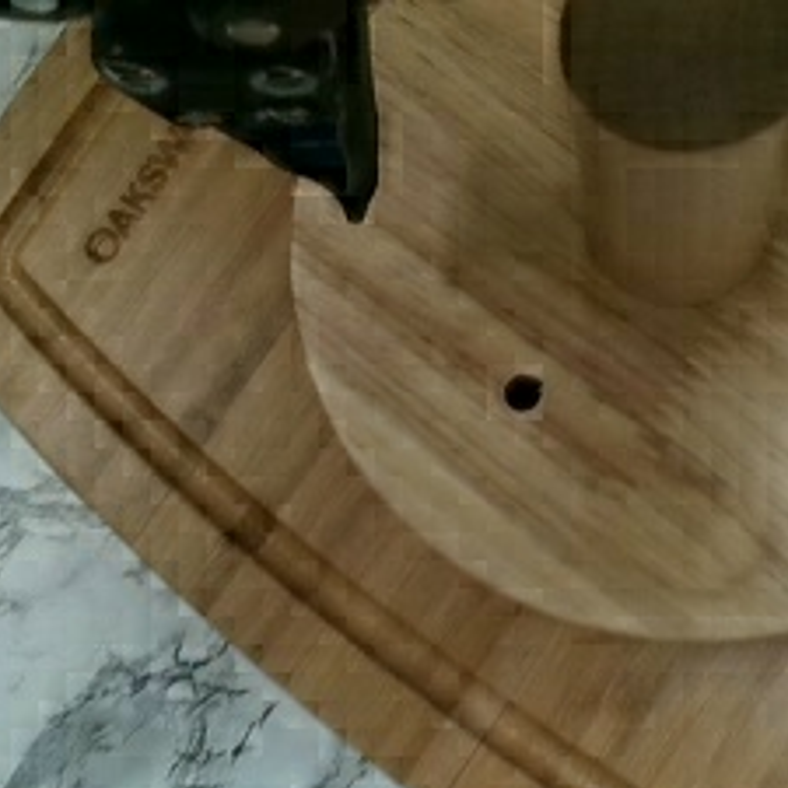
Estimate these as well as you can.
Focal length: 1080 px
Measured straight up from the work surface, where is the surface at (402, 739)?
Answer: Approximately 17 millimeters
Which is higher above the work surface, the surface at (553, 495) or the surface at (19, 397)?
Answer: The surface at (553, 495)
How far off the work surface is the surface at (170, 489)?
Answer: Approximately 18 millimeters
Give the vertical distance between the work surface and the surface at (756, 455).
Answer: Approximately 39 millimeters
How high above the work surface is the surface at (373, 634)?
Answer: Approximately 17 millimeters
